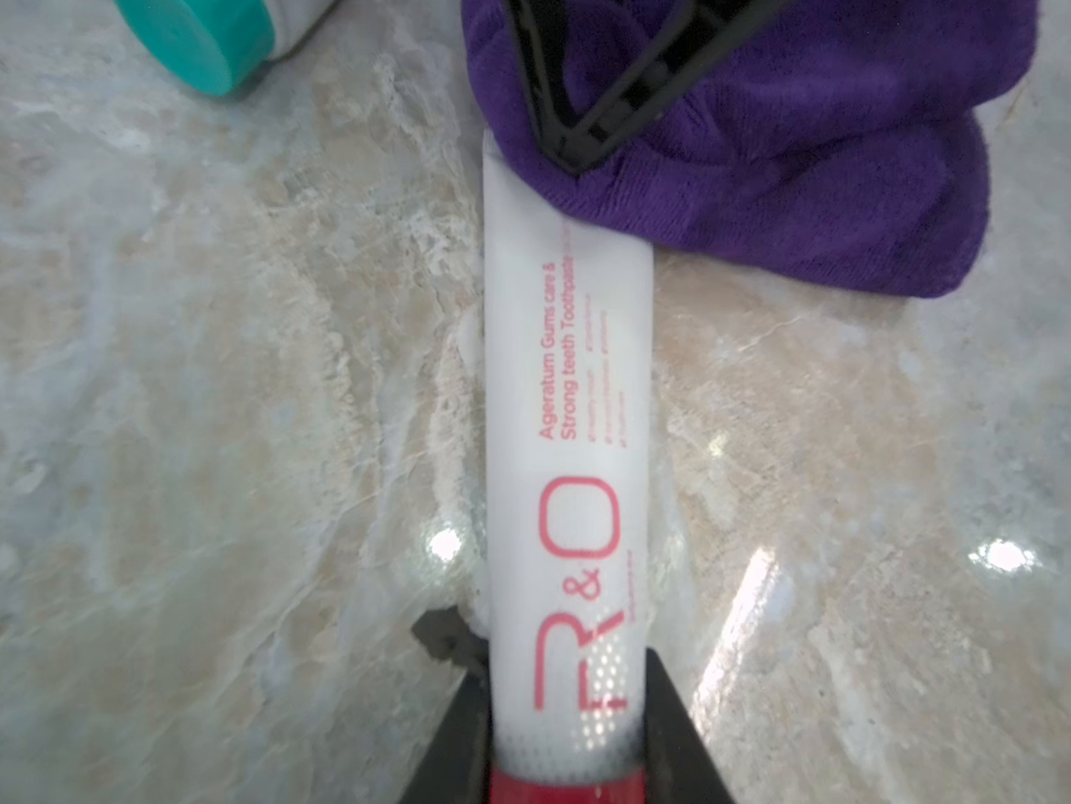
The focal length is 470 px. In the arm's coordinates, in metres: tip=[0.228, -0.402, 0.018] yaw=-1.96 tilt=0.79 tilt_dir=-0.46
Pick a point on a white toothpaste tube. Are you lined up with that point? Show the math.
White toothpaste tube: pixel (566, 413)
Spot straight below the gripper: (570, 662)
Offset right in the picture ≈ -0.002 m
Offset up in the picture ≈ 0.045 m
Picture right, in the arm's axes = (cos(yaw), sin(yaw)) = (cos(-1.96), sin(-1.96)) = (-0.379, -0.925)
Picture up, in the arm's axes = (-sin(yaw), cos(yaw)) = (0.925, -0.379)
Move = offset right × picture right + offset up × picture up = -0.002 × (-0.379, -0.925) + 0.045 × (0.925, -0.379) = (0.042, -0.015) m
New position = tip + move = (0.228, -0.402) + (0.042, -0.015) = (0.270, -0.417) m
Length of the move = √(0.042² + (-0.015)²) = 0.045 m
Lined up (within 0.02 m)? 0.045 ≥ 0.02, so no
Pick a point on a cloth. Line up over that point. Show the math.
Cloth: pixel (811, 161)
Spot straight below the gripper: (570, 662)
Offset right in the picture ≈ 0.065 m
Offset up in the picture ≈ 0.114 m
Picture right, in the arm's axes = (cos(yaw), sin(yaw)) = (cos(-1.96), sin(-1.96)) = (-0.379, -0.925)
Picture up, in the arm's axes = (-sin(yaw), cos(yaw)) = (0.925, -0.379)
Move = offset right × picture right + offset up × picture up = 0.065 × (-0.379, -0.925) + 0.114 × (0.925, -0.379) = (0.081, -0.103) m
New position = tip + move = (0.228, -0.402) + (0.081, -0.103) = (0.309, -0.505) m
Length of the move = √(0.081² + (-0.103)²) = 0.131 m
Lined up to begin with (within 0.02 m)? 0.131 ≥ 0.02, so no
